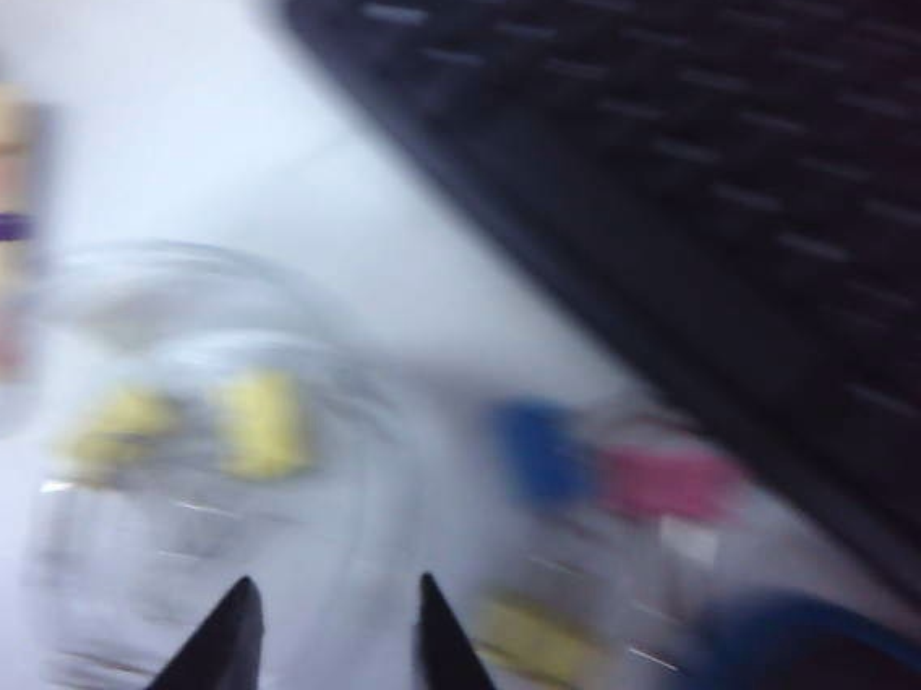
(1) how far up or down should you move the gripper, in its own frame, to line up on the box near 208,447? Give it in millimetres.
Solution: down 52 millimetres
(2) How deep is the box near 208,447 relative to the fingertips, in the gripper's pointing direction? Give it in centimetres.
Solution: approx. 8.0 centimetres
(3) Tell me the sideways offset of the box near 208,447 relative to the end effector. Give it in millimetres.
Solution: left 46 millimetres
